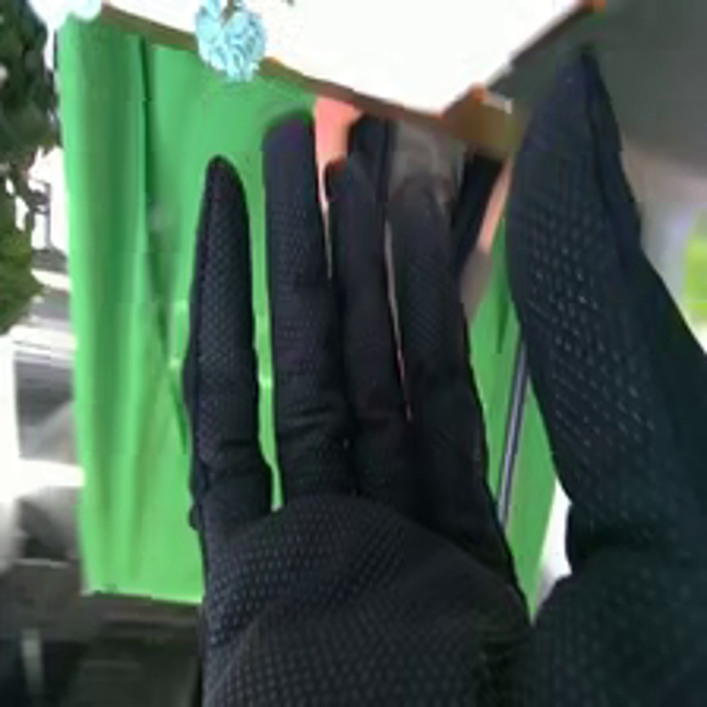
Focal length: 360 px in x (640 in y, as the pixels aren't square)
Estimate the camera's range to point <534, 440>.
1.53 meters
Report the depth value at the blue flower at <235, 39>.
0.22 meters
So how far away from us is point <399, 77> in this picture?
0.28 meters
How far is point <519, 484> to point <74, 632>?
3.05 meters
